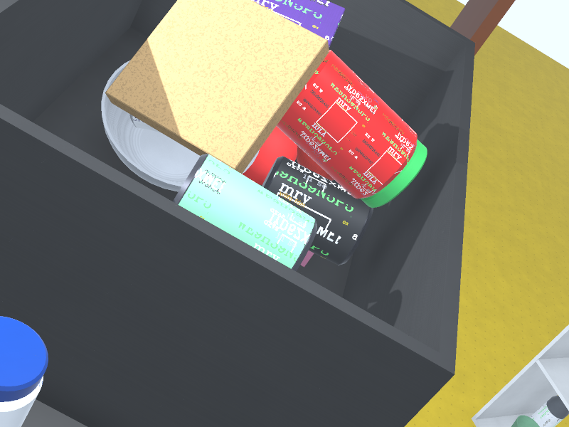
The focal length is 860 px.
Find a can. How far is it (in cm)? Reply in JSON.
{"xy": [324, 206], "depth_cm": 84.5}
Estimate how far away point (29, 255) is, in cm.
58.3
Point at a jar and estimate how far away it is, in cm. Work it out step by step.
Position in the image: (353, 134)
Opposite edges: (322, 168), (383, 102)
Apparent size = sqrt((383 - 322)**2 + (168 - 102)**2) = 90 px
Actual size ~ 8.5 cm
Distance from the camera = focal length * actual size / apparent size = 860 * 8.5 / 90 = 81.2 cm
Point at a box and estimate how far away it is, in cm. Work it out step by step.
Position in the image: (218, 76)
Opposite edges: (170, 137), (263, 7)
Apparent size = sqrt((263 - 170)**2 + (137 - 7)**2) = 160 px
Actual size ~ 14.0 cm
Distance from the camera = focal length * actual size / apparent size = 860 * 14.0 / 160 = 75.2 cm
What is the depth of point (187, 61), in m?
0.732
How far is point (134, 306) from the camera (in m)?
0.587
